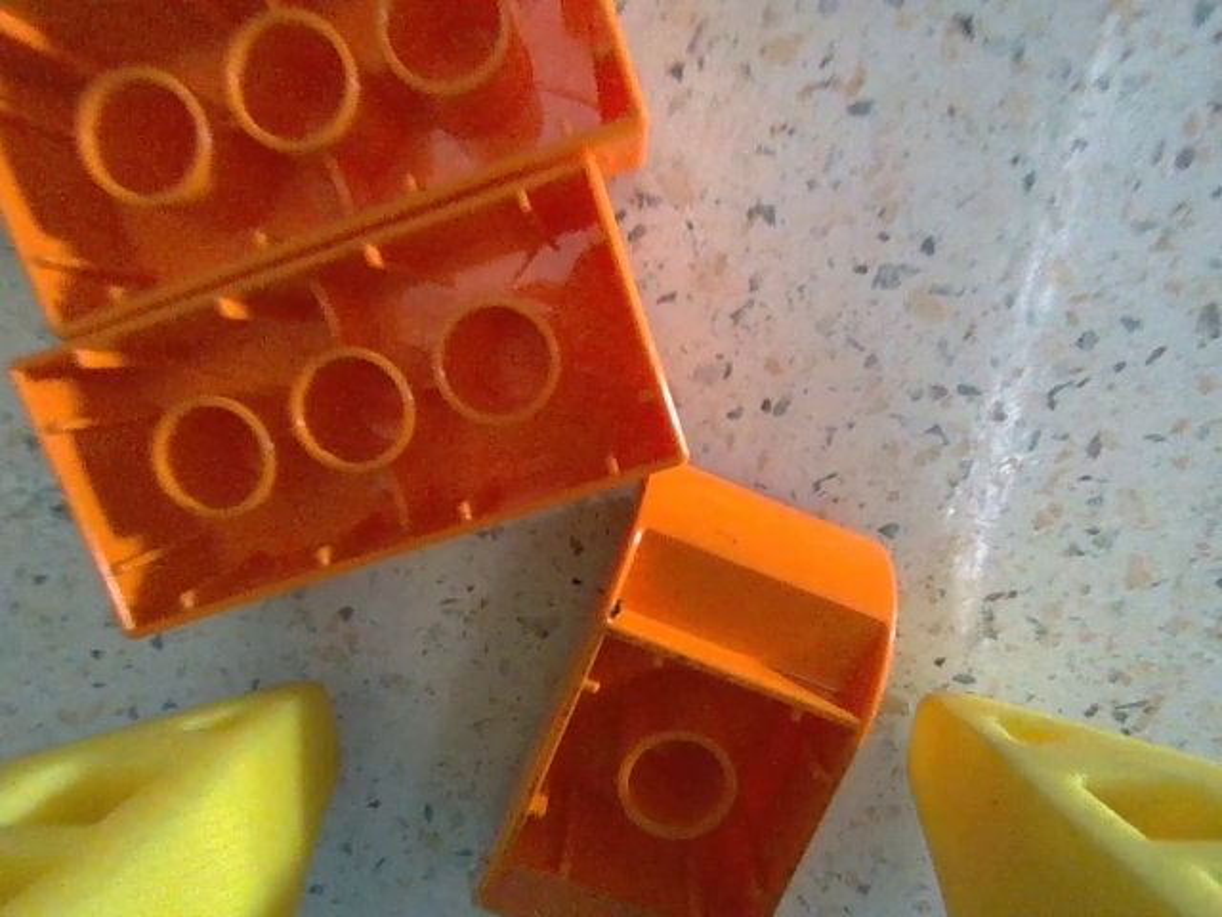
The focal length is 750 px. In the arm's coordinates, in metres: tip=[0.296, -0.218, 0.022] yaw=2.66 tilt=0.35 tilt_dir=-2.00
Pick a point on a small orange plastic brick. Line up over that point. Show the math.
Small orange plastic brick: at (715, 715)
Spot straight below the gripper: (621, 730)
Offset right in the image ≈ 0.011 m
Offset up in the image ≈ 0.008 m
Image right, in the arm's axes = (cos(yaw), sin(yaw)) = (cos(2.66), sin(2.66)) = (-0.886, 0.463)
Image up, in the arm's axes = (-sin(yaw), cos(yaw)) = (-0.463, -0.886)
Move = offset right * image right + offset up * image up = 0.011 * (-0.886, 0.463) + 0.008 * (-0.463, -0.886) = (-0.013, -0.002) m
Target = tip + move = (0.296, -0.218) + (-0.013, -0.002) = (0.283, -0.220) m
Distance to move = sqrt((-0.013)^2 + (-0.002)^2) = 0.013 m
Already lined up (within 0.02 m)? 0.013 < 0.02, so yes
